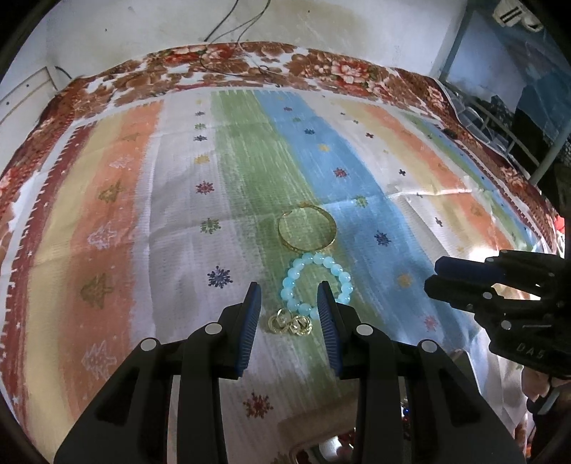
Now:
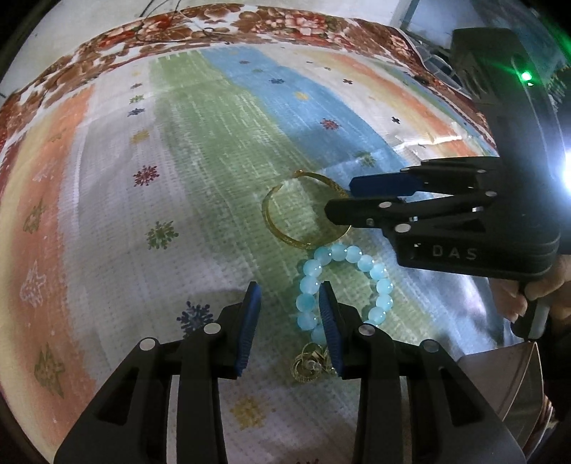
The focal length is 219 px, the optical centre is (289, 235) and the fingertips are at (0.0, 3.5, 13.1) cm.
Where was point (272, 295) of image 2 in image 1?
[269, 274]
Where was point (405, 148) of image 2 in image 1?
[401, 196]
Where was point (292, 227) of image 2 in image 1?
[292, 238]
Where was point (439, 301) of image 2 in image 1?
[392, 310]
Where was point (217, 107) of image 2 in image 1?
[259, 149]
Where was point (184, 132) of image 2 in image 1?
[234, 164]
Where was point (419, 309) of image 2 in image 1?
[373, 312]
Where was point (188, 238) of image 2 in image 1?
[226, 231]
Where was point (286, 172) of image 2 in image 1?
[297, 203]
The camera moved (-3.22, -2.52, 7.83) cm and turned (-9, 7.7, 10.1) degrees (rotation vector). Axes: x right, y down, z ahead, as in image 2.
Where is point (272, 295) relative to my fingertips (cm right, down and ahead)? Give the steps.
Match in image 1: (269, 274)
Lens distortion: small
Corrected for the turn = (269, 274) rotated by (9, -7.7, -10.1) degrees = (244, 245)
Shift in y = 245 - 295 = -50 px
Pixels from centre = 245 - 235 = 10 px
Depth = (focal length * move down - pixels from centre * move ahead) / shift = (219 * (-2.52) - 10 * 7.83) / (-50) = (-551.88 - 78.3) / (-50) = -630.18 / (-50) = 12.6 cm
Right of the camera = (x - centre x) * depth / focal length = (272 - 289) * 12.6 / 219 = -1.0 cm
Down from the camera = (y - centre y) * depth / focal length = (295 - 235) * 12.6 / 219 = 3.5 cm
Offset = (right, down, depth) - fingertips = (-1.0, 3.5, 12.6) - (0.0, 3.5, 13.1) = (-1.0, 0.0, -0.5) cm
Would closing now pinch that exact spot? yes
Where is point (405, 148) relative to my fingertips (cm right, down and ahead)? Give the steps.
Match in image 1: (401, 196)
Lens distortion: too large to triangulate
Depth by eye: about 23.3 cm
Right of the camera: about 14.8 cm
Down from the camera: about -11.0 cm
Offset = (right, down, depth) - fingertips = (14.8, -11.0, 23.3) - (0.0, 3.5, 13.1) = (14.8, -14.5, 10.2) cm
Would closing now pinch that exact spot? no
